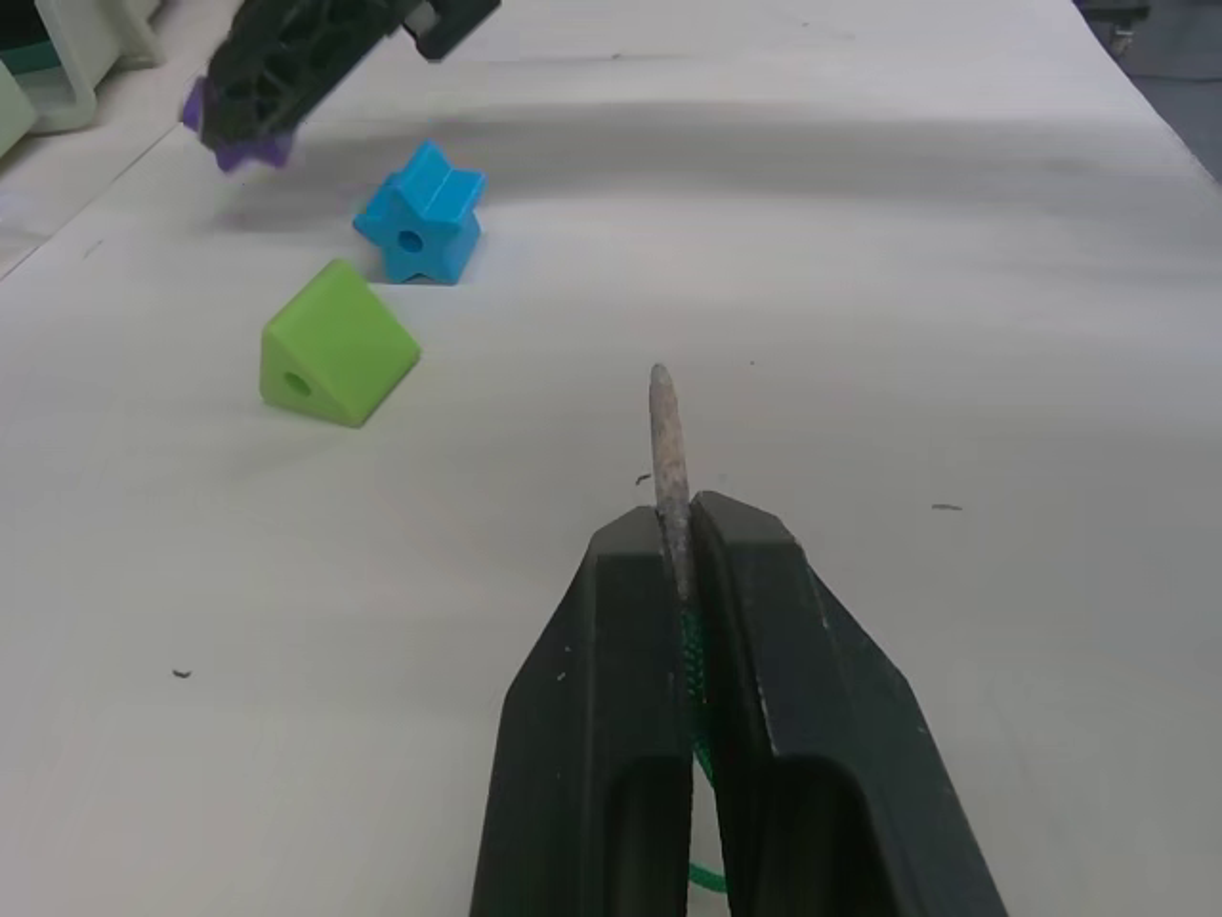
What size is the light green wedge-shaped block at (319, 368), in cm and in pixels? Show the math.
True span ≈ 3.6 cm
Edges: (283, 405), (383, 305)
Span in the image = √((383 - 283)² + (405 - 305)²) = 141 px
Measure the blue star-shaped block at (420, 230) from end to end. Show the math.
True span ≈ 3.8 cm
Edges: (387, 273), (467, 172)
Span in the image = √((467 - 387)² + (273 - 172)²) = 129 px
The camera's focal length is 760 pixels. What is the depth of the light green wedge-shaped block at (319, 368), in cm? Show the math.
Distance from the camera = focal length · true span / span in the image = 760 · 3.6 / 141 = 19.4 cm
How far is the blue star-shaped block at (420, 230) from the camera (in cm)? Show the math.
Distance from the camera = focal length · true span / span in the image = 760 · 3.8 / 129 = 22.4 cm
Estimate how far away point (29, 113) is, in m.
0.320
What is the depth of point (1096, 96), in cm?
27.3
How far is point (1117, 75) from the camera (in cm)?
28.3
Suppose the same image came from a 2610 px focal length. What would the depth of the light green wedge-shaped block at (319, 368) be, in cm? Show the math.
Distance from the camera = focal length · true span / span in the image = 2610 · 3.6 / 141 = 66.6 cm
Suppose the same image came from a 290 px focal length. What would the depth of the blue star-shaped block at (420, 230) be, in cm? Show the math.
Distance from the camera = focal length · true span / span in the image = 290 · 3.8 / 129 = 8.5 cm
